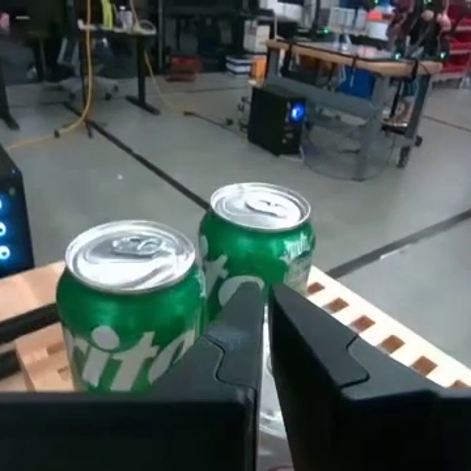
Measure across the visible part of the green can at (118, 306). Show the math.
Real size ≈ 5.9 cm
Endpoints: (59, 310), (204, 302)
Size in the image = sqrt((204 - 59)^2 + (310 - 302)^2) = 145 px
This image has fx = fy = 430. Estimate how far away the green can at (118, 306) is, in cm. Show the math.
Distance from the camera = focal length * real size / size in the image = 430 * 5.9 / 145 = 17.5 cm
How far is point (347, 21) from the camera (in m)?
3.31
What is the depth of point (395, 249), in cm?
239.5
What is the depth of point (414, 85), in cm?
340.9
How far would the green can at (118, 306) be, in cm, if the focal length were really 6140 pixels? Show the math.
Distance from the camera = focal length * real size / size in the image = 6140 * 5.9 / 145 = 249.8 cm
